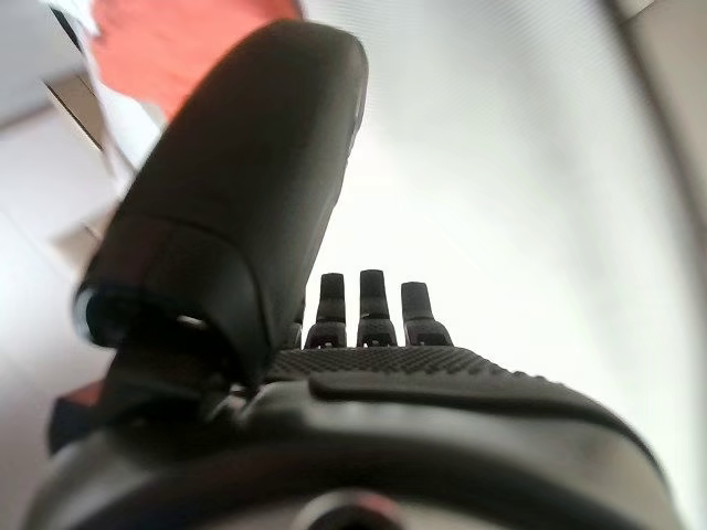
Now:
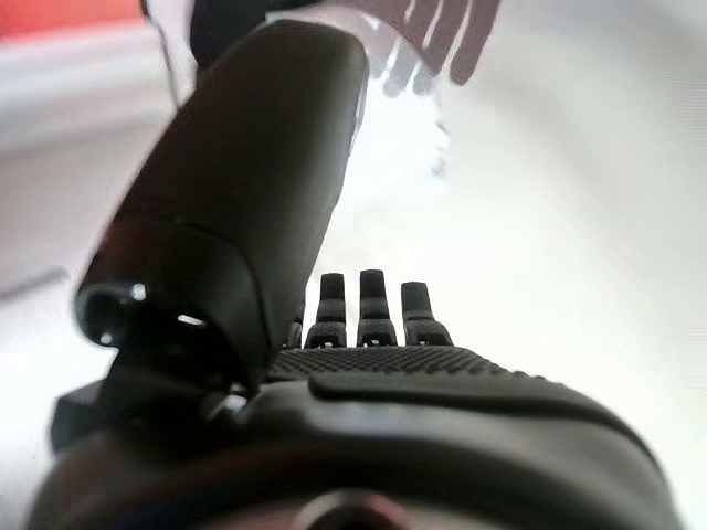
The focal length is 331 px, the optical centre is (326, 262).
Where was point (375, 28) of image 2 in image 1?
out of view
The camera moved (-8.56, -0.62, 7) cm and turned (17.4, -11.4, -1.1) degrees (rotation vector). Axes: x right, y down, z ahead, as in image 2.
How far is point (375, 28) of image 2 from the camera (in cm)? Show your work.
In image 1: out of view, so can't triangulate
Depth by eye ≈ 33.3 cm
